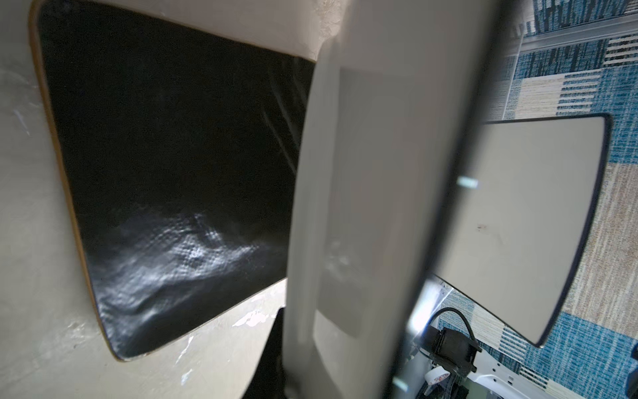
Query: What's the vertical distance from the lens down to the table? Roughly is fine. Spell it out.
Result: one hundred eighty-three millimetres
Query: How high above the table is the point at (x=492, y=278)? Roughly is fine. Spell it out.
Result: one hundred sixty-five millimetres
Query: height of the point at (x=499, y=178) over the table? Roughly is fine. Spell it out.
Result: one hundred forty-six millimetres
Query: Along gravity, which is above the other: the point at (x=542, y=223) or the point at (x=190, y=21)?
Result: the point at (x=542, y=223)
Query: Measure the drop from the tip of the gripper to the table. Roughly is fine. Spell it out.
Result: one hundred twenty-seven millimetres
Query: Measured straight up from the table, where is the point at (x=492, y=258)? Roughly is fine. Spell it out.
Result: one hundred sixty millimetres
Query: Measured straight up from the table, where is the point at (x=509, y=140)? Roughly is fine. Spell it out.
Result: one hundred forty-seven millimetres
